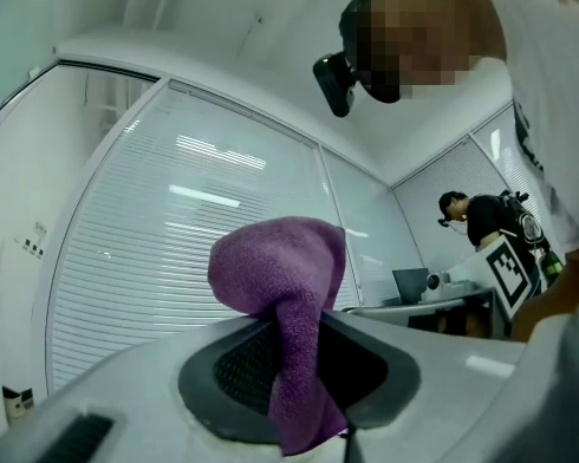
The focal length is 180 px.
[request] Please estimate how far the spot at <415, 113> lies from the spot at <376, 260>.
A. 4.967 m B. 1.447 m C. 3.292 m D. 2.182 m
[reply] D
[request] please estimate depth for the spot at <187, 227>
A. 0.999 m B. 0.596 m
[reply] B
[request] At what distance from the camera does the spot at <415, 113> appear?
A. 4.453 m B. 1.808 m C. 2.837 m
[reply] B
[request] Estimate the true distance between the spot at <317, 241> and the spot at <164, 292>.
A. 2.018 m B. 1.070 m C. 0.567 m
[reply] C
[request] I'd like the distance from the camera to the spot at <317, 241>.
A. 0.025 m B. 0.067 m C. 0.112 m D. 0.041 m
[reply] C
